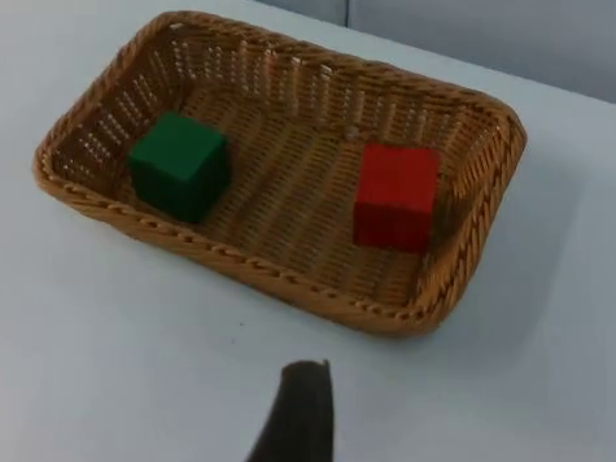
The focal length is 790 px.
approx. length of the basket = 0.294 m
